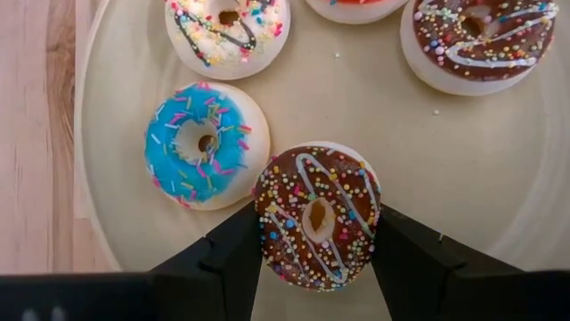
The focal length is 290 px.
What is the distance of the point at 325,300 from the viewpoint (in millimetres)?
108

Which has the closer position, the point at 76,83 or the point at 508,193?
the point at 508,193

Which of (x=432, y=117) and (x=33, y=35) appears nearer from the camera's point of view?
(x=432, y=117)

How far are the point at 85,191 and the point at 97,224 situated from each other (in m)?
0.016

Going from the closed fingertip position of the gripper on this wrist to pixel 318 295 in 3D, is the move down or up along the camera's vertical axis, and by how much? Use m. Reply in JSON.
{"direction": "down", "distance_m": 0.032}

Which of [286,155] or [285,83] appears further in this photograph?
[285,83]

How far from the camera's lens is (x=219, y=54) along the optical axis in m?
0.113

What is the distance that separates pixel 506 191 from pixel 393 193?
0.133ft

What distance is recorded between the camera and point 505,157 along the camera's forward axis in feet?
0.356

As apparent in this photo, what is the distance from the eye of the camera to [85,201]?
0.449 ft

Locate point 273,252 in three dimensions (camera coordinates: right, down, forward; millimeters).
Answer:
(-5, 29, 91)

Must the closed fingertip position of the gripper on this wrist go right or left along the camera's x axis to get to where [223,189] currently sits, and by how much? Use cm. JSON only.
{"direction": "left", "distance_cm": 3.5}

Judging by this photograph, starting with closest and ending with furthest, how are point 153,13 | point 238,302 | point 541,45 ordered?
point 238,302, point 541,45, point 153,13

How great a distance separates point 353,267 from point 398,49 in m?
0.088

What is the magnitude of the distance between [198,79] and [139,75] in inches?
0.92

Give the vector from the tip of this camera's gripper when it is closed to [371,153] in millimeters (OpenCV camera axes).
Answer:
(23, -22, 7)

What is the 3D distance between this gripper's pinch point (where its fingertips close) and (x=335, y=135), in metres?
0.032

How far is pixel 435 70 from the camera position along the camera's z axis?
10.0 centimetres

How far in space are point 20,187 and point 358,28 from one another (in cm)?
17.8

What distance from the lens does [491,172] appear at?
0.109 metres

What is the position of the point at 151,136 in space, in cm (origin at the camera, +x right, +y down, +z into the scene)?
(-5.2, -0.9, 11.0)

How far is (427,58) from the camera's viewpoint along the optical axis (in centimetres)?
10.0

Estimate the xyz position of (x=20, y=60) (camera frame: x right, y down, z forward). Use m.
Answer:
(-0.142, -0.053, 0.151)

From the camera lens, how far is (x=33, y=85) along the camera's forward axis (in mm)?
149

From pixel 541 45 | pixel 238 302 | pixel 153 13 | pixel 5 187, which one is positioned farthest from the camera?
pixel 5 187

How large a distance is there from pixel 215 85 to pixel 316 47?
46 millimetres

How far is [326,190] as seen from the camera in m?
0.087
